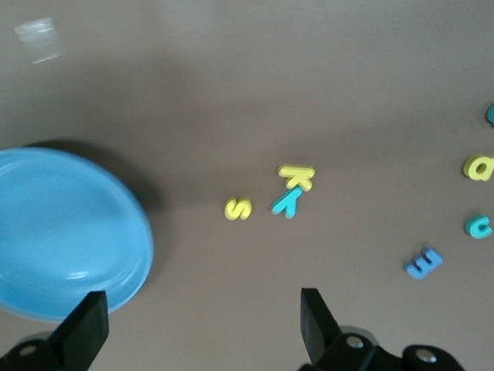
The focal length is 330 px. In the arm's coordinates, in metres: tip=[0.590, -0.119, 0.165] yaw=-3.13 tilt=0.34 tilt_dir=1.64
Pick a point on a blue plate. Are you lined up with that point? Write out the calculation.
Blue plate: at (50, 231)
Where the gripper would land: (211, 165)
Error right in the picture ≈ -0.166 m
Error up in the picture ≈ -0.064 m
Picture right, in the arm's axes = (cos(yaw), sin(yaw)) = (cos(-3.13), sin(-3.13)) = (-1.000, -0.012)
Picture up, in the arm's axes = (-sin(yaw), cos(yaw)) = (0.012, -1.000)
Move = error right · picture right + error up · picture up = -0.166 · (-1.000, -0.012) + (-0.064) · (0.012, -1.000) = (0.165, 0.066) m
New position = tip + move = (0.590, -0.119) + (0.165, 0.066) = (0.755, -0.053) m
Length of the move = √(0.165² + 0.066²) = 0.178 m
Lined up (within 0.02 m)? 0.178 ≥ 0.02, so no
